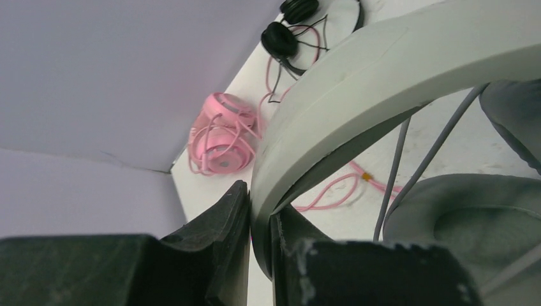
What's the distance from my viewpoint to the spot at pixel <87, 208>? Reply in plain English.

Looks like 565 millimetres.

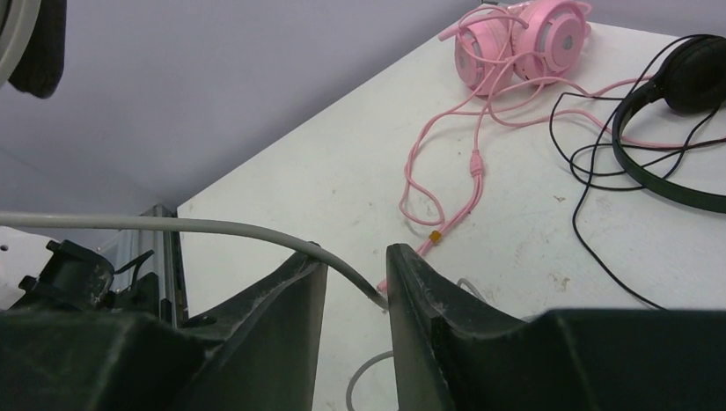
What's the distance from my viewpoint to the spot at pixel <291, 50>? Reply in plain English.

Looks like 664 millimetres.

